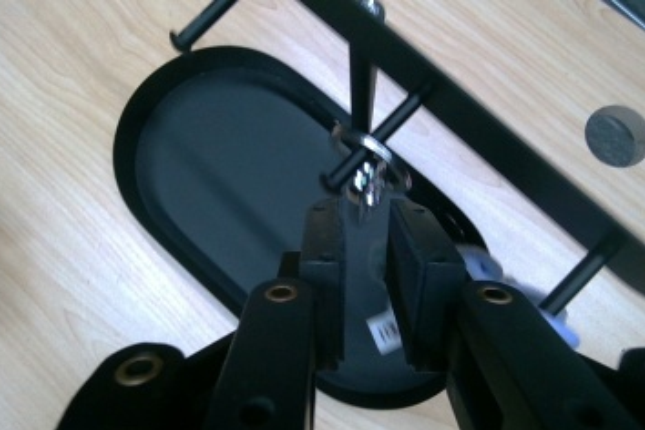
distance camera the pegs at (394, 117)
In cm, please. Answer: The camera sees the pegs at (394, 117) at a depth of 11.6cm.
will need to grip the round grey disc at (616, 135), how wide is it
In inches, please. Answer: The width across the round grey disc at (616, 135) works out to 2.0in.
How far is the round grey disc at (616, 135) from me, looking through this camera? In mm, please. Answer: The distance between the lens and the round grey disc at (616, 135) is 302mm.
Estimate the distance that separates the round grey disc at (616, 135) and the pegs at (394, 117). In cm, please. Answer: distance from the round grey disc at (616, 135) to the pegs at (394, 117) is roughly 27.5cm
